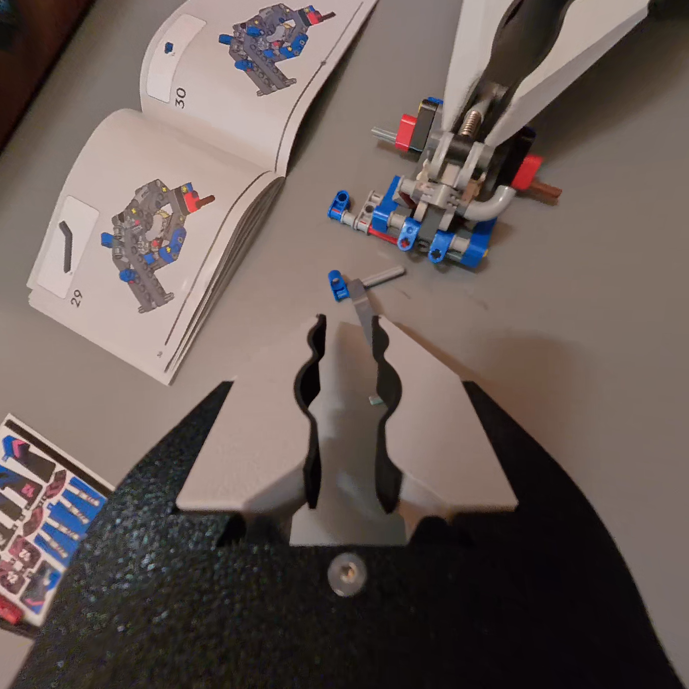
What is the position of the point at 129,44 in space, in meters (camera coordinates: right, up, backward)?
(-0.140, 0.195, -0.219)

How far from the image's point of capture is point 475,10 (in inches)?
4.68

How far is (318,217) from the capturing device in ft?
0.608

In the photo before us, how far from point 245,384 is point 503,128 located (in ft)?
0.465

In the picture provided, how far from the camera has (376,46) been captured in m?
0.198

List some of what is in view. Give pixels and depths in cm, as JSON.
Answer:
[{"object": "loose bent dark beam", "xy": [361, 301], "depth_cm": 17.0}, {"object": "blue pin", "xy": [336, 285], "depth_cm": 17.4}]

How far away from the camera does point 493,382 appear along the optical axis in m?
0.161

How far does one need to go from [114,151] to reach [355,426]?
20.2 centimetres

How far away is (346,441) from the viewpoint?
0.164m

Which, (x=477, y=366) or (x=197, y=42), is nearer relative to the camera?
(x=477, y=366)

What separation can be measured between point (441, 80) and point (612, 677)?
9.71 inches

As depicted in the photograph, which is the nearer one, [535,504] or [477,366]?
[535,504]

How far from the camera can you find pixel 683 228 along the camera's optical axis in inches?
6.33

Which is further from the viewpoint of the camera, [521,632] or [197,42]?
[197,42]

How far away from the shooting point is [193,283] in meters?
0.176

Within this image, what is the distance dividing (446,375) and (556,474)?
0.038m

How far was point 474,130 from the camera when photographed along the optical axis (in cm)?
12.9

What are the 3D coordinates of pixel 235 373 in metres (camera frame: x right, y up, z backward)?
(-0.060, -0.017, -0.177)
